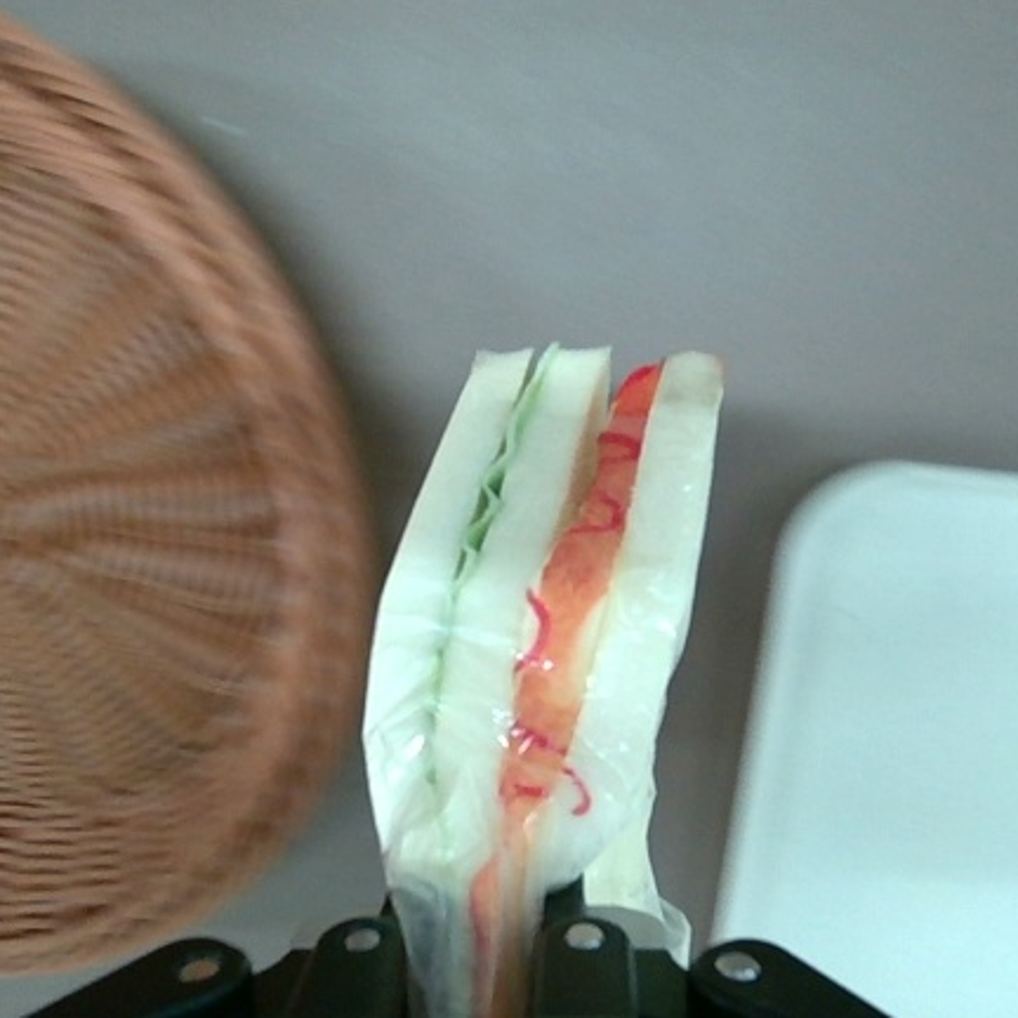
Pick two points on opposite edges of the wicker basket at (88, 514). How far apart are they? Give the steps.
Real span ≈ 25.6 cm
Edges: (90, 74), (90, 960)
Apparent span = 960 − 74 = 886 px
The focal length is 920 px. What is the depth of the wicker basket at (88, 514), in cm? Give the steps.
Depth = focal length × real span ÷ apparent span = 920 × 25.6 ÷ 886 = 26.6 cm
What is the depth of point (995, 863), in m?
0.322
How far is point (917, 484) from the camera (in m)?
0.284
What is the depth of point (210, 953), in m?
0.111
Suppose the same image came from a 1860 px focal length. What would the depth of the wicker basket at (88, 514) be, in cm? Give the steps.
Depth = focal length × real span ÷ apparent span = 1860 × 25.6 ÷ 886 = 53.7 cm
